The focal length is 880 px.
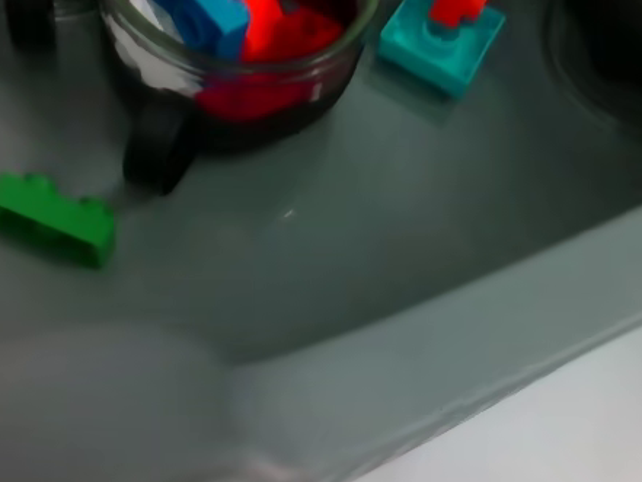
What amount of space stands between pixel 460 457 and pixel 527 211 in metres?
0.079

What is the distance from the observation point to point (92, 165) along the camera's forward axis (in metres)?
0.254

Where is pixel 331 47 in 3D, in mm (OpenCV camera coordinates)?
(3, -49, 224)

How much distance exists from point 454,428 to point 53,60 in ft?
0.519

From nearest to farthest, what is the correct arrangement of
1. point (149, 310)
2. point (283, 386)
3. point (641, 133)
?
point (283, 386)
point (149, 310)
point (641, 133)

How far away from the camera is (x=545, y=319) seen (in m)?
0.086

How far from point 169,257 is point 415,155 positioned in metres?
0.083

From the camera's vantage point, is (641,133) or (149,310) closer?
(149,310)

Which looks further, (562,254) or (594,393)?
(594,393)

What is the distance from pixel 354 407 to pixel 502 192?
20.4 centimetres

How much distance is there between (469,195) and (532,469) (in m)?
0.082

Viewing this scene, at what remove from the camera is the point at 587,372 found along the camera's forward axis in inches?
10.14

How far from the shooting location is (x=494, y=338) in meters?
0.084

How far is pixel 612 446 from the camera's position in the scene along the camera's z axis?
25.0 centimetres

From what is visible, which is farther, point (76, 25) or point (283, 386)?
point (76, 25)

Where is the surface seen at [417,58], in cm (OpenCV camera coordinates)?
(3.0, -5.7, 27.6)

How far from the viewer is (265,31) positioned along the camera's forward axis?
0.854 feet

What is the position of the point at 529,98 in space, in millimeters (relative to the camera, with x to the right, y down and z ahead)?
(69, -47, 291)

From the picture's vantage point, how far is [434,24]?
10.95 inches

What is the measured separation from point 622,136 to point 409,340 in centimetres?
23.1

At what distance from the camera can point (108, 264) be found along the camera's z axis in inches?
9.54

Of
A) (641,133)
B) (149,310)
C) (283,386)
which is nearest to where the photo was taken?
(283,386)

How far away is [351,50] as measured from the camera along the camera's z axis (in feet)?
0.755
